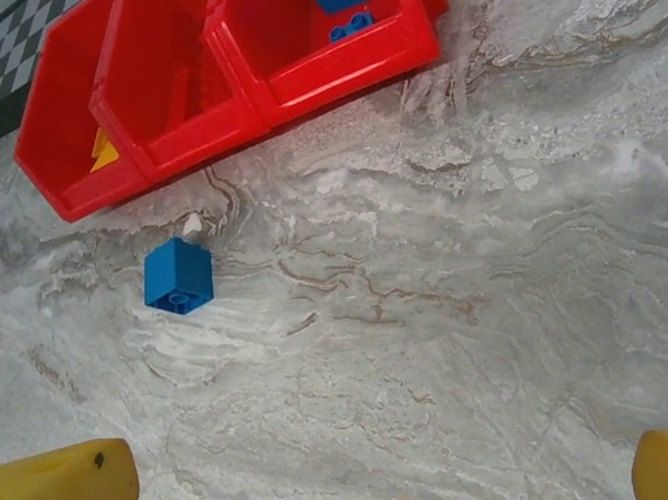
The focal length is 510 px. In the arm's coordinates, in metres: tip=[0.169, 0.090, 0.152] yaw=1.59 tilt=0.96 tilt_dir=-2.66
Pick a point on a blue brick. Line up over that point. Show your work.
Blue brick: pixel (177, 268)
Where the gripper would land: (571, 463)
Gap right in the image ≈ -0.224 m
Gap up in the image ≈ 0.123 m
Image right, in the arm's axes = (cos(yaw), sin(yaw)) = (cos(1.59), sin(1.59)) = (-0.019, 1.000)
Image up, in the arm's axes = (-sin(yaw), cos(yaw)) = (-1.000, -0.019)
Move = gap right · image right + gap up · image up = -0.224 · (-0.019, 1.000) + 0.123 · (-1.000, -0.019) = (-0.119, -0.226) m
New position = tip + move = (0.169, 0.090) + (-0.119, -0.226) = (0.050, -0.136) m
Length of the move = √((-0.119)² + (-0.226)²) = 0.255 m
Lined up to begin with (within 0.02 m)? 0.255 ≥ 0.02, so no
